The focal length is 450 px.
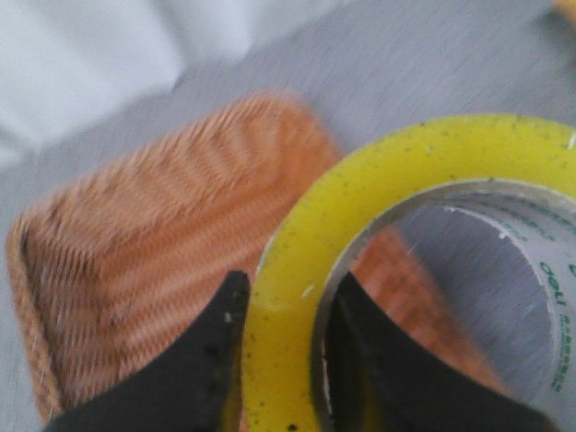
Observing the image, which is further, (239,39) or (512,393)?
(239,39)

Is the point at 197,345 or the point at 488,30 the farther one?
the point at 488,30

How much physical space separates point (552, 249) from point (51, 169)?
406mm

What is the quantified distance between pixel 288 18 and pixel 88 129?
8.28 inches

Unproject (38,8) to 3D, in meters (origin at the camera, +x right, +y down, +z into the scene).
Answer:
(-0.174, -0.145, 0.314)

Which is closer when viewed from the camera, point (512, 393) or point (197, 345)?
point (197, 345)

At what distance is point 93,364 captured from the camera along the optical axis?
0.319 meters

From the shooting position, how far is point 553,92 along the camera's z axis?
1.197 ft

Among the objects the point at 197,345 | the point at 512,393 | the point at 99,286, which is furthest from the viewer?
the point at 99,286

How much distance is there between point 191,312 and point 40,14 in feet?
0.780

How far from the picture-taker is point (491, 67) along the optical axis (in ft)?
1.252

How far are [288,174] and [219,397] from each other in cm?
29.6

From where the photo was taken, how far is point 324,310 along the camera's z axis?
90 millimetres

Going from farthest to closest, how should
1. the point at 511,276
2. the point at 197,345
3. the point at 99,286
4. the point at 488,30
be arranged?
the point at 488,30 > the point at 99,286 > the point at 511,276 > the point at 197,345

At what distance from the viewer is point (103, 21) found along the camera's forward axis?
0.348 metres

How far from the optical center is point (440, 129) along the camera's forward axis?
89 millimetres

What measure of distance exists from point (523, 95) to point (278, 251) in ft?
1.157

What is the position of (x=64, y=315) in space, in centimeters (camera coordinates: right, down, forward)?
(-15.6, 6.9, 32.5)

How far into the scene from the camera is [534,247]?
0.129 metres

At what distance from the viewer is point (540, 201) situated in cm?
9.5

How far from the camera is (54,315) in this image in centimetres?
31.8

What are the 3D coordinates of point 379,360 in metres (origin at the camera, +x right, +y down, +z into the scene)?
(0.014, 0.022, 0.071)

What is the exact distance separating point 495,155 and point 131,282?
1.037 ft
